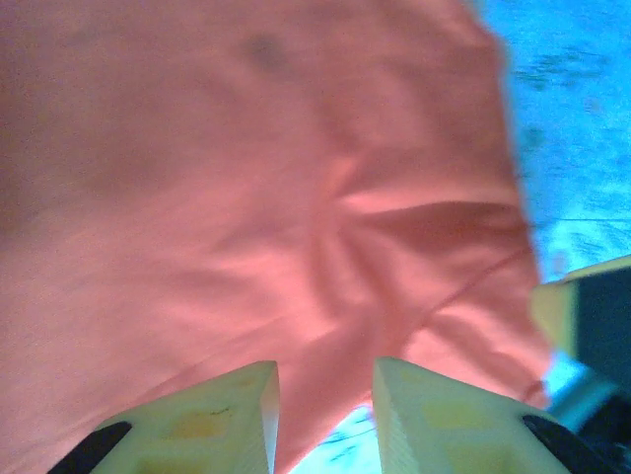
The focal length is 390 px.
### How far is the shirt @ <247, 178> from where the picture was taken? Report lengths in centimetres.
21.4

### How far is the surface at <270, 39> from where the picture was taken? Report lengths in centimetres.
21.7

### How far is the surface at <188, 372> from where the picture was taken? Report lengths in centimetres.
20.6

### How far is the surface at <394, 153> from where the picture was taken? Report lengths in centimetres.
24.7

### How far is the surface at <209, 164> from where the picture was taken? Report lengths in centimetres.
20.7

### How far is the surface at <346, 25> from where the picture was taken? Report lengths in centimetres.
23.3

